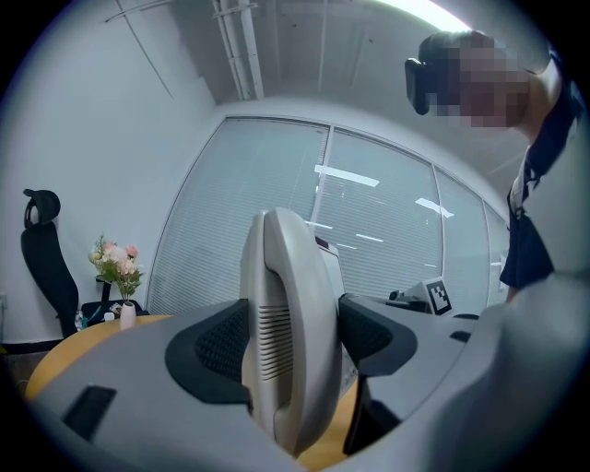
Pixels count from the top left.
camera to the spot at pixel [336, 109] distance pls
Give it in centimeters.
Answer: 111.8 centimeters.
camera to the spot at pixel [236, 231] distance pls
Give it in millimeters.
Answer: 858 millimeters.
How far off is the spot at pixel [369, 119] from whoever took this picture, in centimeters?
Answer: 110.2 centimeters.
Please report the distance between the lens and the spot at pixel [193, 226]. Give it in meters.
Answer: 0.867 meters.
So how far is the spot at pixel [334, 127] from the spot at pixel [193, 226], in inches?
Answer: 55.8 inches.
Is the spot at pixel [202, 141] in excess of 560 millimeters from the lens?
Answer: Yes.
